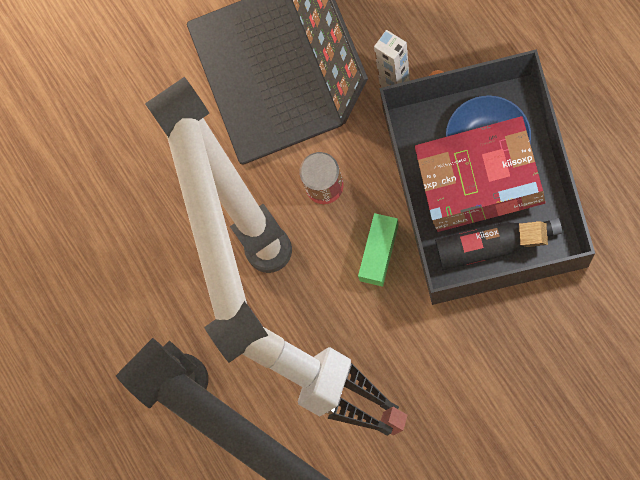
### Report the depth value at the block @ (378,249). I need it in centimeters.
244

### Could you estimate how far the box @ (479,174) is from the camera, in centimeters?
238

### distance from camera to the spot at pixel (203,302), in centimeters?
250

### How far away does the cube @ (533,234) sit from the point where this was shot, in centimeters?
237

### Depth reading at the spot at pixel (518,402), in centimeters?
240

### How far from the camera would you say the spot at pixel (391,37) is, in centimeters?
236

